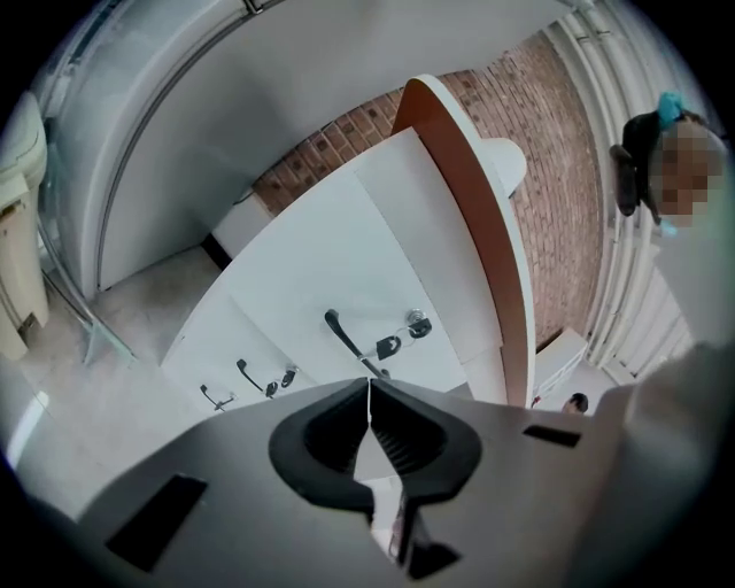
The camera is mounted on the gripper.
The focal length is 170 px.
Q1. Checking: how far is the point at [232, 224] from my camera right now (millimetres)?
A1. 601 millimetres

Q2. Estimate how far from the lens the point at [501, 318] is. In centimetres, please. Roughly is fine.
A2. 21 centimetres

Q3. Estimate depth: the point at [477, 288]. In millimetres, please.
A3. 202 millimetres

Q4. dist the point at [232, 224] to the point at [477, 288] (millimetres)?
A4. 868 millimetres

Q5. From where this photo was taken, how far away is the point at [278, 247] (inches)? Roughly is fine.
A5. 6 inches

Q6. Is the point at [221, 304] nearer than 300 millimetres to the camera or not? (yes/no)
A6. yes

